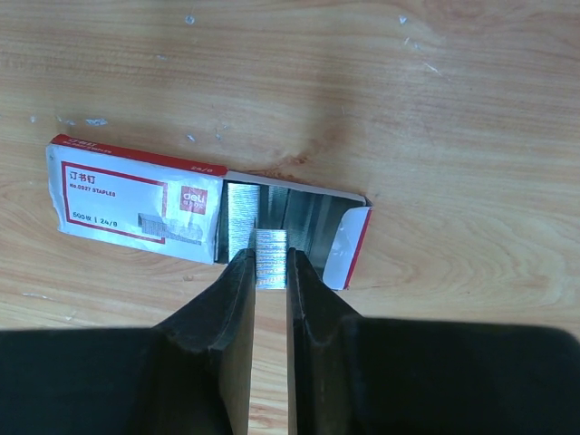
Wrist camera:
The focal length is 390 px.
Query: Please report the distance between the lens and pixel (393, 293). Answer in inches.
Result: 6.6 inches
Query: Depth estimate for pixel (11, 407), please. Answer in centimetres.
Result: 2.9 centimetres
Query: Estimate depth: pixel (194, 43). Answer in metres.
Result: 0.131 metres
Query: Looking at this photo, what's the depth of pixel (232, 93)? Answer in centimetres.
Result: 13.7 centimetres
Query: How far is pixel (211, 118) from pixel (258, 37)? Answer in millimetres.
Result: 33 millimetres
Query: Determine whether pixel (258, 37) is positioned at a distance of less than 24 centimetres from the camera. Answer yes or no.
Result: yes
